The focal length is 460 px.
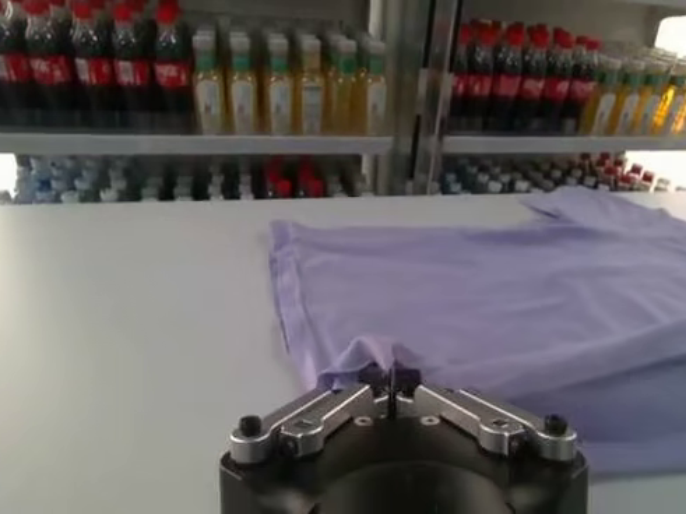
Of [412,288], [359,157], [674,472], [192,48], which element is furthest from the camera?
[359,157]

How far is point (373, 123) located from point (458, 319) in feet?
2.585

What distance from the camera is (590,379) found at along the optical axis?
0.285 m

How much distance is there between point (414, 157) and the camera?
1013 mm

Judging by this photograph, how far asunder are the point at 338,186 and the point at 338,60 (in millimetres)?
313

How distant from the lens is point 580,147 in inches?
46.99

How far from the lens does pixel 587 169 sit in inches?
54.93

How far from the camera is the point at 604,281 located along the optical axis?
1.356ft

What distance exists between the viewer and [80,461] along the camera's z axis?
0.238 meters

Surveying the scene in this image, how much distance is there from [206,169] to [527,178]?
36.68 inches

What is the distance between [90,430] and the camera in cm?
25.5

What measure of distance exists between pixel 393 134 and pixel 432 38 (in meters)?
0.234

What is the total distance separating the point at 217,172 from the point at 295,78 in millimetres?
338

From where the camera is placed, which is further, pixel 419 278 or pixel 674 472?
pixel 419 278

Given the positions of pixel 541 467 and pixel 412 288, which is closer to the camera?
pixel 541 467

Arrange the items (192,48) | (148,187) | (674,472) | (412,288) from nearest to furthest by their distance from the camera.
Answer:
(674,472) < (412,288) < (192,48) < (148,187)

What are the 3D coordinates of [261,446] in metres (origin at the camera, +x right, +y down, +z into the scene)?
(-0.027, 0.064, 0.155)

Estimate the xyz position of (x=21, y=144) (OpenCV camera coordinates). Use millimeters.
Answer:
(-627, -219, 920)

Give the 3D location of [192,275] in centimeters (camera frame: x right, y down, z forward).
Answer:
(-12.6, 1.6, 39.2)

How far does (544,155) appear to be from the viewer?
1456 millimetres

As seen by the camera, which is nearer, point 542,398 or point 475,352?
point 542,398

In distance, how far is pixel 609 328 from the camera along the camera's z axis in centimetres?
35.3

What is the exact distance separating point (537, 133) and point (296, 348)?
1.080 meters
